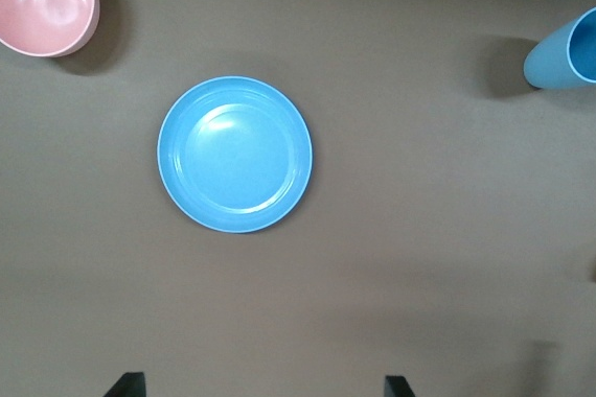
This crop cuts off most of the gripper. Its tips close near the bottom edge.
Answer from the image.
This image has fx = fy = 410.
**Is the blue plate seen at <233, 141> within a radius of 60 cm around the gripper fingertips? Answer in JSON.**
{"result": true}

